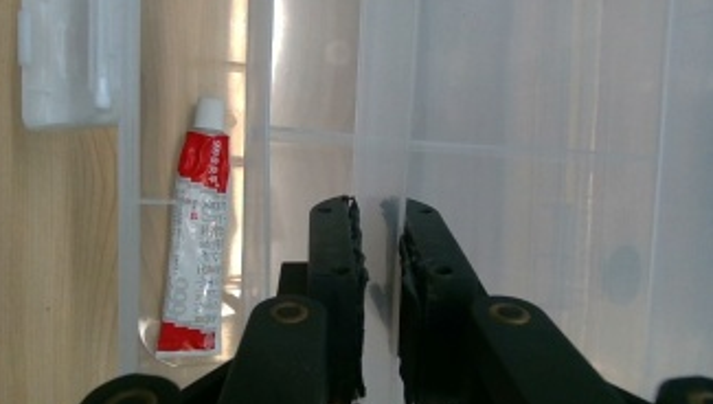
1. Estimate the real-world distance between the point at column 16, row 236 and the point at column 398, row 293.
20.9 centimeters
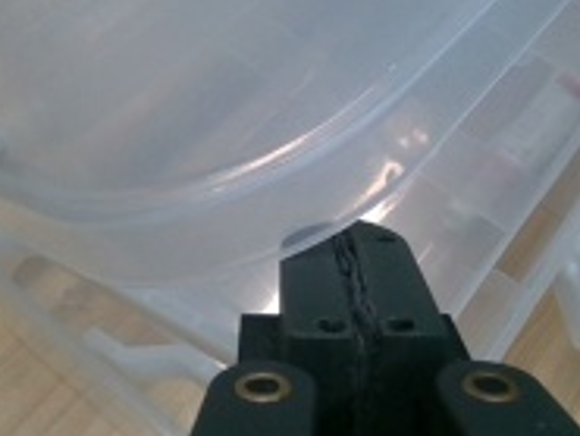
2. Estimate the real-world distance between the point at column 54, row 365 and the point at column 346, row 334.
22.7 centimeters
